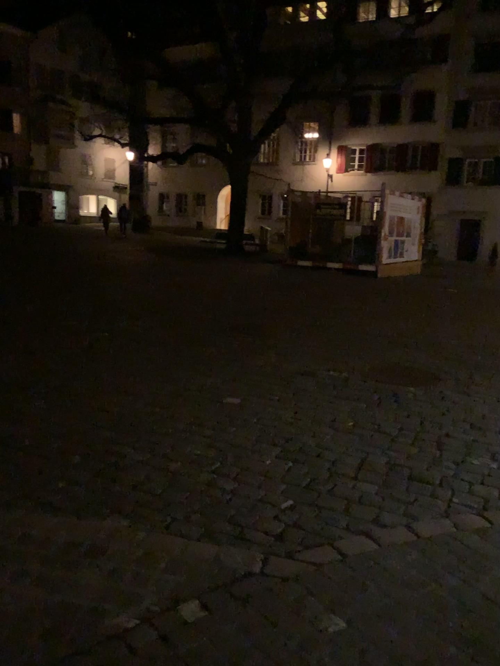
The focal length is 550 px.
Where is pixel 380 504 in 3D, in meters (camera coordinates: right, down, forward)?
(0.69, 0.94, 2.89)

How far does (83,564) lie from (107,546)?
0.50ft

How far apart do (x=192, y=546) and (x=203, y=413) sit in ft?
5.48

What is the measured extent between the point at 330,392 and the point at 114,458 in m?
2.06

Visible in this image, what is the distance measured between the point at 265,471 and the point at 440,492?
98 centimetres

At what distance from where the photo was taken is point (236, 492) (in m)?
3.01

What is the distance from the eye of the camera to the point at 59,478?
3020 mm

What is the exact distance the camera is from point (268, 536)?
2.59m

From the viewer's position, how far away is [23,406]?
4059mm

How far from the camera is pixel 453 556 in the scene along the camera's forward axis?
7.95 feet

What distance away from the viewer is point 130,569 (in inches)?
89.4

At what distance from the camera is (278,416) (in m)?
4.14

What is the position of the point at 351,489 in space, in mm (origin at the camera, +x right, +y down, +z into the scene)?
(569, 907, 3064)

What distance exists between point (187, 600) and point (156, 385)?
2.71 metres

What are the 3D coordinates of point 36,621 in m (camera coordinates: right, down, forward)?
(-0.75, 1.05, 1.95)

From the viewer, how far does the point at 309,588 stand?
2.20 meters

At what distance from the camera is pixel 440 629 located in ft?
6.47
